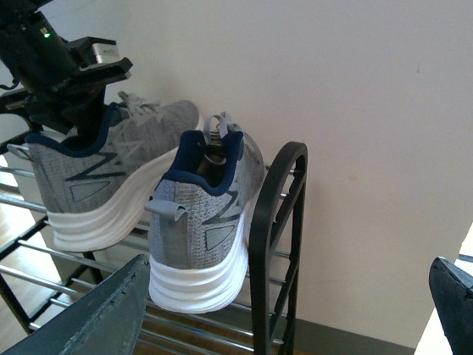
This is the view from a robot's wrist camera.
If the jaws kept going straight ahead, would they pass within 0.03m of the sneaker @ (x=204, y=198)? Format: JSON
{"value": false}
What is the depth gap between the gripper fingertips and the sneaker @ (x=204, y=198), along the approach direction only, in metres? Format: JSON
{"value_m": 0.140}
